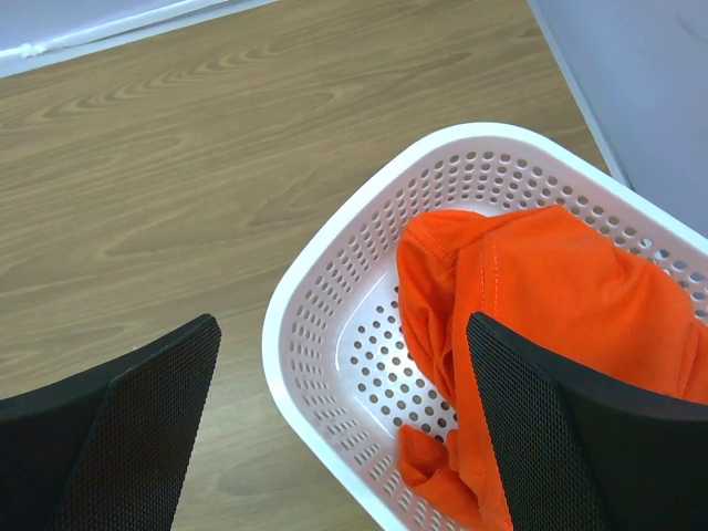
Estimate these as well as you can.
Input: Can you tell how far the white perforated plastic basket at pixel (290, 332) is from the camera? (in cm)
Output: 27.6 centimetres.
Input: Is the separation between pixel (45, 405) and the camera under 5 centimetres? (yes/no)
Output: No.
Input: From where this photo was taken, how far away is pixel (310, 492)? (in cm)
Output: 31.5 centimetres.
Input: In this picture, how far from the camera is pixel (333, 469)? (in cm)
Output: 23.7 centimetres.
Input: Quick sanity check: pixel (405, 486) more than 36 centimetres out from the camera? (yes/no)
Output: No.
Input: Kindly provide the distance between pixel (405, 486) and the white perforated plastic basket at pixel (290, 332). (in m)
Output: 0.122 metres.
